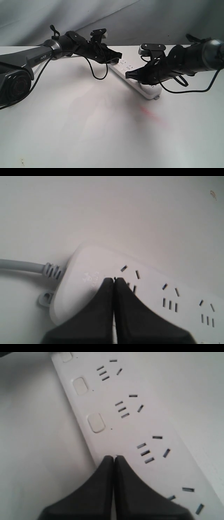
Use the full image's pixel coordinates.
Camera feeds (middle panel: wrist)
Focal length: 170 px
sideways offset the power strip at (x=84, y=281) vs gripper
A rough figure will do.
Something like 2 cm left.
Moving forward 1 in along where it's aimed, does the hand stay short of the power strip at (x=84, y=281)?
No.
